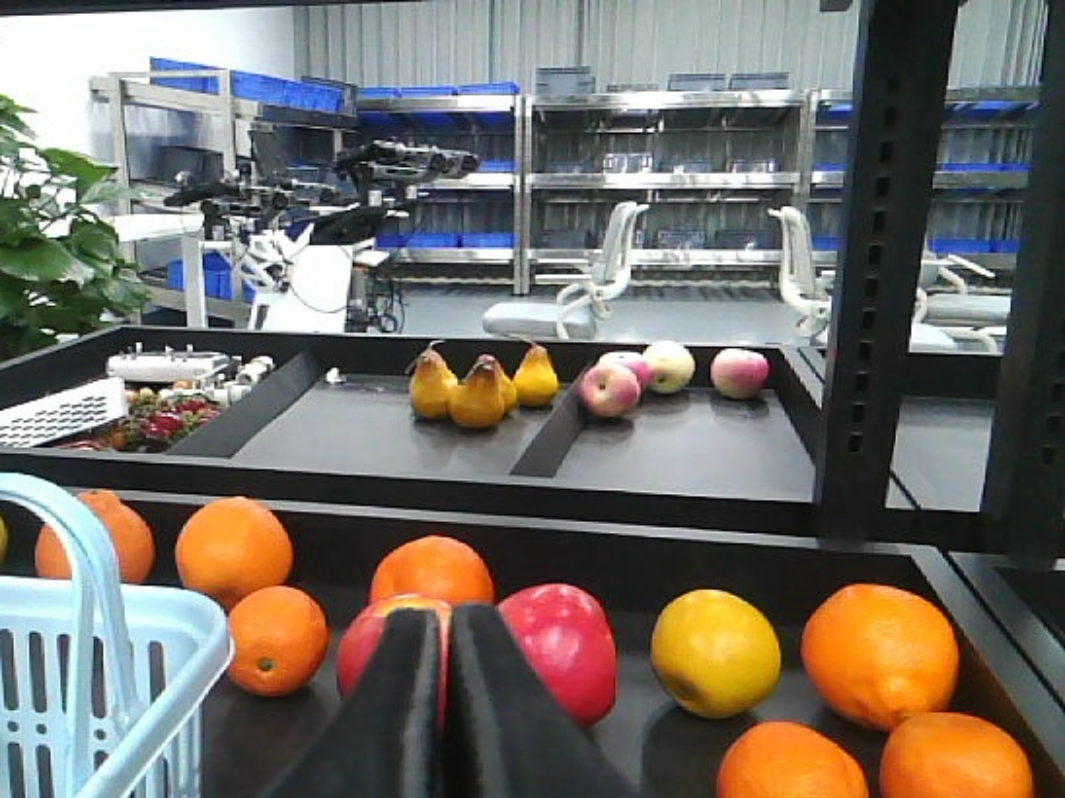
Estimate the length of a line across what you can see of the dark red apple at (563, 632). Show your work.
Actual size ≈ 8.7 cm
Endpoints: (537, 586), (609, 709)
Size in pixels = √((609 - 537)² + (709 - 586)²) = 143 px
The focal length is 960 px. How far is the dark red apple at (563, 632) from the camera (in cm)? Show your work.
Distance from the camera = focal length · actual size / size in pixels = 960 · 8.7 / 143 = 58.4 cm
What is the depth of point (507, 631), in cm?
11.0
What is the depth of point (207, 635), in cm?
46.1
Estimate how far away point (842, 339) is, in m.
0.745
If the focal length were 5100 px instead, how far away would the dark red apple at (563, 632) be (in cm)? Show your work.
Distance from the camera = focal length · actual size / size in pixels = 5100 · 8.7 / 143 = 310.3 cm
